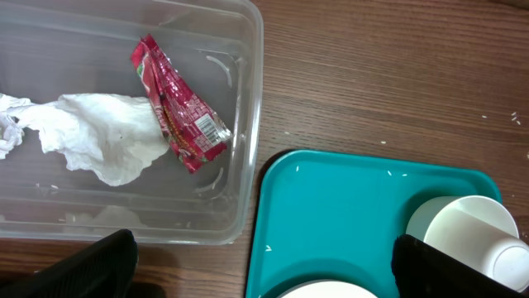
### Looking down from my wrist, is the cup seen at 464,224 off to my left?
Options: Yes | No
No

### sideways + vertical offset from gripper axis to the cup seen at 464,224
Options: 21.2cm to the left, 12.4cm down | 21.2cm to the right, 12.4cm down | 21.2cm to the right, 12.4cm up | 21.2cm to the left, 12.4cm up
21.2cm to the right, 12.4cm down

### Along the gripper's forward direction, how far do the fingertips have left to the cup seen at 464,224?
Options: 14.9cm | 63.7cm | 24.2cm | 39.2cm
14.9cm

